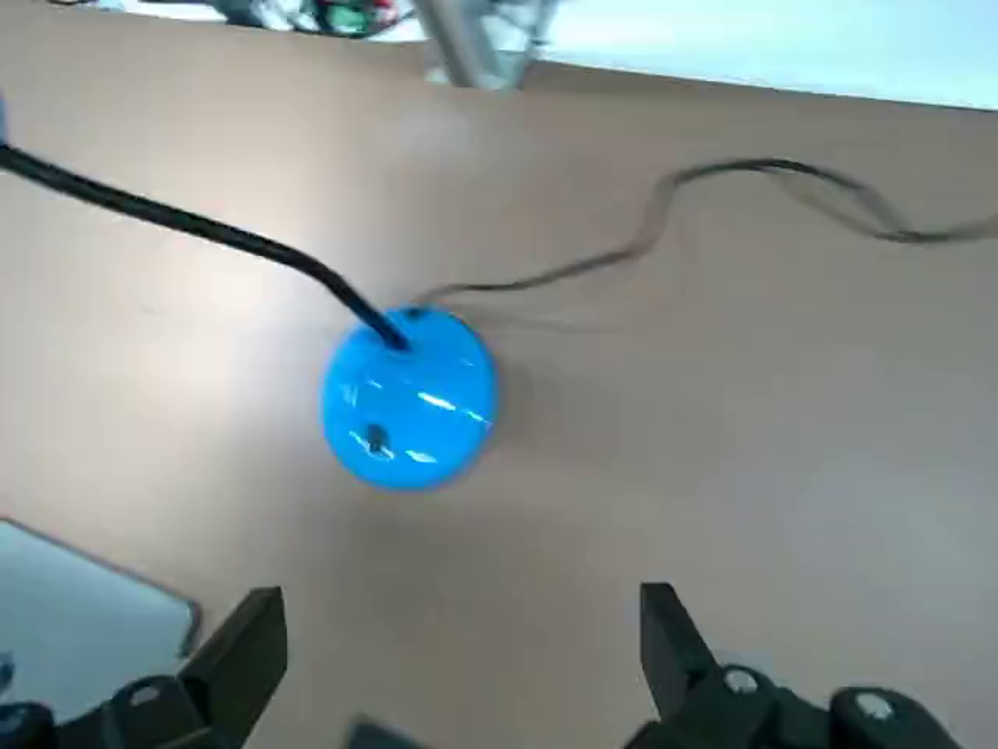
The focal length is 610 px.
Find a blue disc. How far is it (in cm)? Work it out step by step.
Pixel: (407, 414)
Endpoints: (408, 309), (408, 487)
Span in pixels = 487 - 309 = 178 px
Actual span ≈ 12.7 cm
Depth = focal length · actual span / span in pixels = 610 · 12.7 / 178 = 43.5 cm
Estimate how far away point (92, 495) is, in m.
0.488
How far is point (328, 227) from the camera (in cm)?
49.5
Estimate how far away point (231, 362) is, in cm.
48.8
